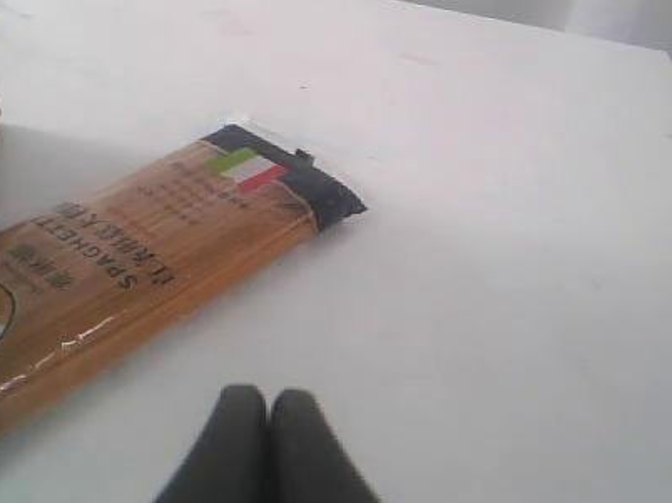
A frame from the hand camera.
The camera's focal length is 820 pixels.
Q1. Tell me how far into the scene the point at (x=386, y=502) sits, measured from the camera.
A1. 29.9 centimeters

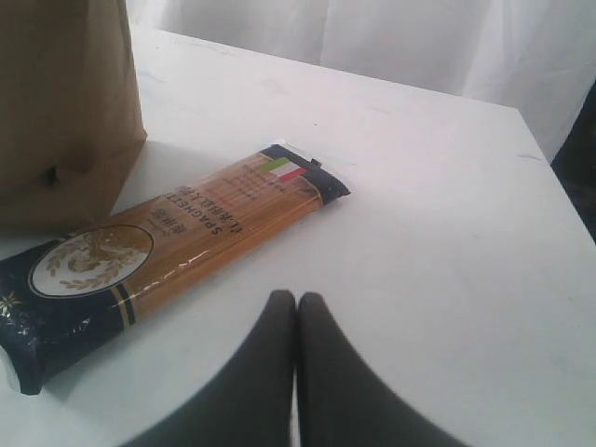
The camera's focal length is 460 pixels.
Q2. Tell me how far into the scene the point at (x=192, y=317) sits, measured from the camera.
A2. 29.7 centimeters

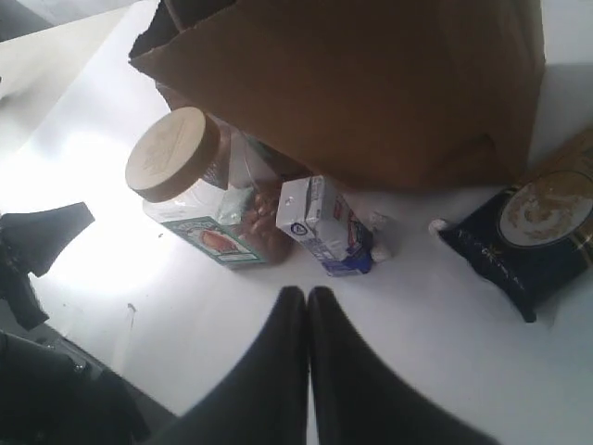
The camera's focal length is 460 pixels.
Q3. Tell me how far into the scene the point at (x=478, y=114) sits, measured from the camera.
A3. 33.6 centimeters

